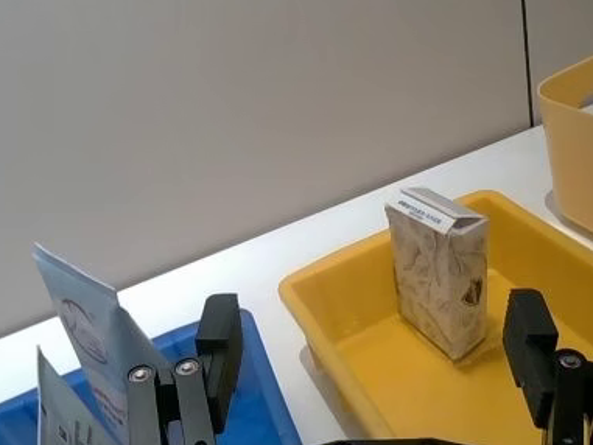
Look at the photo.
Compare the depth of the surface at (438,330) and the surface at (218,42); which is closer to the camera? the surface at (438,330)
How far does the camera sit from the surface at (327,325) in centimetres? 43.8 centimeters
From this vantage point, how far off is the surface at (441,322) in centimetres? 39.6 centimeters
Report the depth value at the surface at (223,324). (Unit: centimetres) 16.9 centimeters
